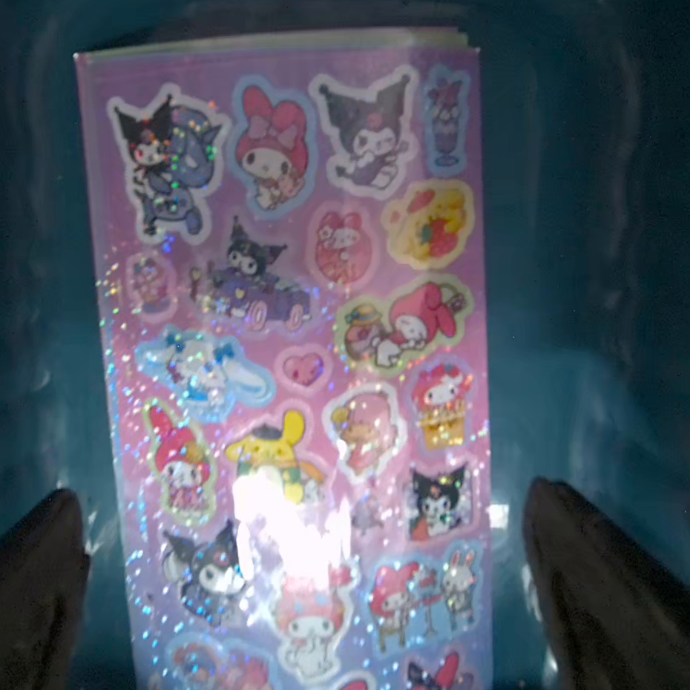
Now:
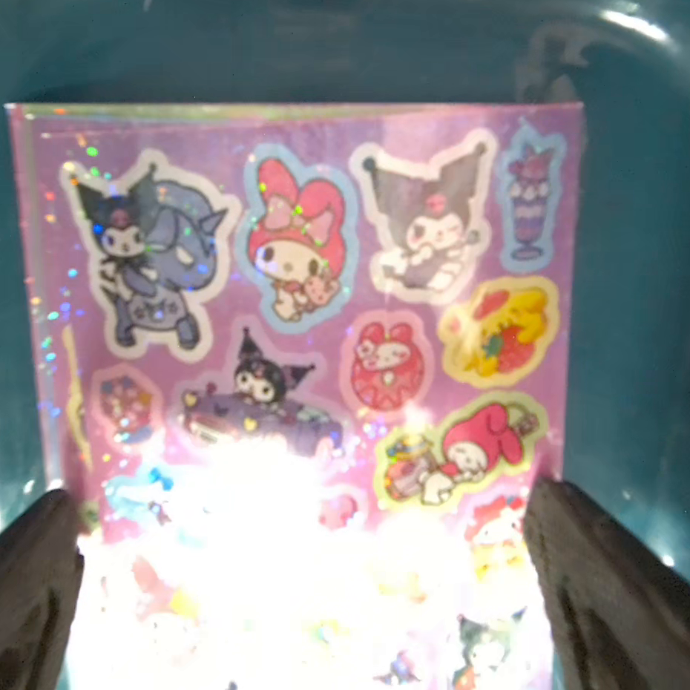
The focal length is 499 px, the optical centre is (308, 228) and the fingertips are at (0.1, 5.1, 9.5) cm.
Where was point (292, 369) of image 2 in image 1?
[270, 248]
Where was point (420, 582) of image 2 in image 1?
[377, 434]
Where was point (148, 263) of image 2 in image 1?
[166, 168]
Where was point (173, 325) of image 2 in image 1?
[183, 215]
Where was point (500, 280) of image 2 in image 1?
[427, 182]
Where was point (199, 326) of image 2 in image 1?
[202, 216]
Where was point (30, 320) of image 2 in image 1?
[91, 219]
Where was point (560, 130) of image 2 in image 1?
[465, 67]
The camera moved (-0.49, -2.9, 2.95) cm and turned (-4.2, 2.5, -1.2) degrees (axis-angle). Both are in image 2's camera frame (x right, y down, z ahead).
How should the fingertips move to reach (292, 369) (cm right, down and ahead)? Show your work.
Match in image 1: (270, 248)
Lens distortion: small
Corrected for the turn = (270, 248) rotated by (4.2, -2.5, 1.2) degrees = (248, 210)
Disparity in y = 210 − 369 = -159 px
Pixels from centre = 210 − 228 = -18 px
Depth = (focal length × move down − pixels from centre × move ahead) ÷ disparity = (499 × (-2.9) − (-18) × 2.95) ÷ (-159) = (-1447.1 − (-53.1)) ÷ (-159) = -1394 ÷ (-159) = 8.8 cm
Right of the camera ≈ -0.3 cm
Down from the camera ≈ 2.3 cm
Offset = (right, down, depth) − fingertips = (-0.3, 2.3, 8.8) − (0.1, 5.1, 9.5) = (-0.4, -2.8, -0.7) cm
Is that point where the fingertips would close? no
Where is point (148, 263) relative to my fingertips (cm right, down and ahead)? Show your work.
Match in image 1: (166, 168)
Lens distortion: small
Corrected for the turn = (166, 168) rotated by (4.2, -2.5, 1.2) degrees = (142, 126)
Disparity in y = 126 − 263 = -137 px
Pixels from centre = 126 − 228 = -102 px
Depth = (focal length × move down − pixels from centre × move ahead) ÷ disparity = (499 × (-2.9) − (-102) × 2.95) ÷ (-137) = (-1447.1 − (-300.9)) ÷ (-137) = -1146.2 ÷ (-137) = 8.4 cm
Right of the camera = (x − centre x) × depth ÷ focal length = (148 − 308) × 8.4 ÷ 499 = -2.7 cm
Down from the camera = (y − centre y) × depth ÷ focal length = (263 − 228) × 8.4 ÷ 499 = 0.6 cm
Offset = (right, down, depth) − fingertips = (-2.7, 0.6, 8.4) − (0.1, 5.1, 9.5) = (-2.8, -4.5, -1.1) cm
Is that point where the fingertips would close? no
